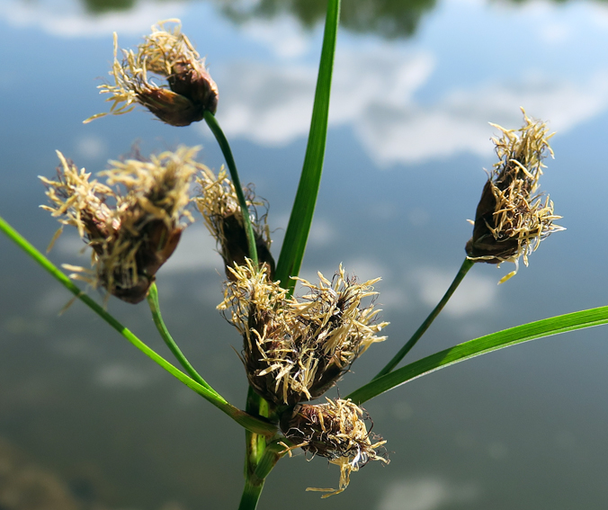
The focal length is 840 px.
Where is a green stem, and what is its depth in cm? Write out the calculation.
Position in the image: (236, 182)
Endpoints: (207, 110), (255, 266)
Size in the image = sqrt((255 - 207)^2 + (266 - 110)^2) = 163 px
Actual size ≈ 1.9 cm
Depth = focal length * actual size / size in the image = 840 * 1.9 / 163 = 9.8 cm
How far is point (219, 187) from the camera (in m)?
0.104
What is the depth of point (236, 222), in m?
0.102
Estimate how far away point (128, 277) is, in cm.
8.0
